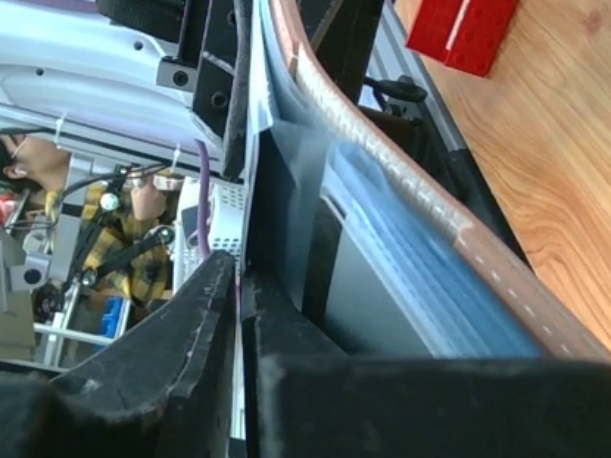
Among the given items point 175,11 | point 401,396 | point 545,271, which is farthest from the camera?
point 545,271

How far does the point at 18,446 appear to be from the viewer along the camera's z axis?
35mm

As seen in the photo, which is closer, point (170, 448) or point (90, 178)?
point (170, 448)

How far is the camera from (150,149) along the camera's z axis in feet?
2.707

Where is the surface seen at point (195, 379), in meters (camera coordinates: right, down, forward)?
(-0.014, 0.019, 0.081)

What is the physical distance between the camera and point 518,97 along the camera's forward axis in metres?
0.405

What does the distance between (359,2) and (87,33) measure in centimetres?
21.0

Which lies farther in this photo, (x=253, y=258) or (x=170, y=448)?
(x=253, y=258)

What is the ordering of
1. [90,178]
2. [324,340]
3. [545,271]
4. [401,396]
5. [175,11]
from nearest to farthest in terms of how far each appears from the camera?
[401,396] → [324,340] → [175,11] → [545,271] → [90,178]

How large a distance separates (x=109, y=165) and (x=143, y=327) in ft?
2.603

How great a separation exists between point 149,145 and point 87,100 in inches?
14.70

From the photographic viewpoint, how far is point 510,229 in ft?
1.281

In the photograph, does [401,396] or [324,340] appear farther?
[324,340]

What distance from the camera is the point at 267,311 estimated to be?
10.8 cm

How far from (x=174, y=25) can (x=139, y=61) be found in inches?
2.91

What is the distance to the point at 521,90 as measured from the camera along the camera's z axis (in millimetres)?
404

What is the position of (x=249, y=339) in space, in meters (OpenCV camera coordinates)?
(-0.009, 0.017, 0.098)

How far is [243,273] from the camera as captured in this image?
0.138 meters

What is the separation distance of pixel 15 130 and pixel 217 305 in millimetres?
790

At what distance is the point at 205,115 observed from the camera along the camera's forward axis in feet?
0.738

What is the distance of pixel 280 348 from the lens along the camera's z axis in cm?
9.1

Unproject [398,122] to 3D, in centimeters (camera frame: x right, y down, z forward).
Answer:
(7.3, -8.5, 50.5)

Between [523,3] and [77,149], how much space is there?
1.963 ft
